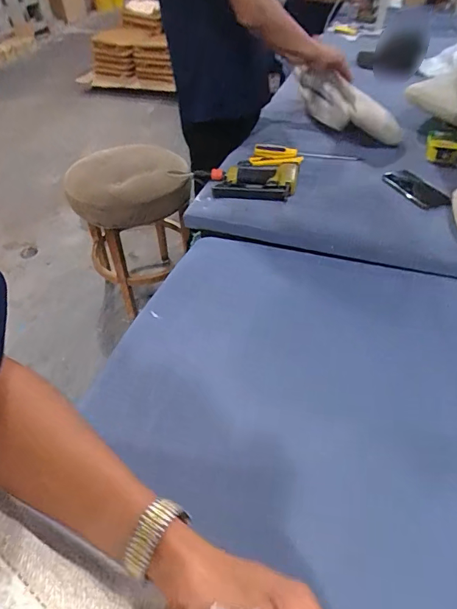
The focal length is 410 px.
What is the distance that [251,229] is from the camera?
940mm

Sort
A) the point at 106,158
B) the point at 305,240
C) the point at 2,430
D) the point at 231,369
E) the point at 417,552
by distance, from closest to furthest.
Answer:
the point at 2,430
the point at 417,552
the point at 231,369
the point at 305,240
the point at 106,158

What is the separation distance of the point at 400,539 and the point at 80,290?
6.040 feet

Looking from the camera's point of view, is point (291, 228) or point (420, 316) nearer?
point (420, 316)

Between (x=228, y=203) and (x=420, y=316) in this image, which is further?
(x=228, y=203)

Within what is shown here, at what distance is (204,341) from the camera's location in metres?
0.775

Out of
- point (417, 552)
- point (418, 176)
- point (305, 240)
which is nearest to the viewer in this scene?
point (417, 552)

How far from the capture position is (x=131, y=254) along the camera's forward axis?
2.271m

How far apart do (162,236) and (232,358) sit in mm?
1498

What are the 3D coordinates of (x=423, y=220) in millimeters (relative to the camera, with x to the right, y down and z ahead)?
(424, -183, 888)

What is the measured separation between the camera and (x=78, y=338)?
196.2 cm

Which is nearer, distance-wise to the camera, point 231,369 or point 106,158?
point 231,369

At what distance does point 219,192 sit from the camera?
3.293 feet

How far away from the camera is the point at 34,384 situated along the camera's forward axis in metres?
0.340

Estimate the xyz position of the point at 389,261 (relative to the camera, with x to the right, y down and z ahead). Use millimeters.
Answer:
(336, -90, 855)

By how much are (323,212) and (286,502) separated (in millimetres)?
633

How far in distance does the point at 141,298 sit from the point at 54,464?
1.594 meters

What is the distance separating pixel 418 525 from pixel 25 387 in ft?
1.745

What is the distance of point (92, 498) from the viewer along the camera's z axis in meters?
0.309

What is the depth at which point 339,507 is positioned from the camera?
22.69 inches

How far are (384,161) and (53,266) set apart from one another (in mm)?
1754

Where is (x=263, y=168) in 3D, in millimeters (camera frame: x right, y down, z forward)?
(90, -350, 1056)

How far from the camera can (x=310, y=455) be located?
1.965ft
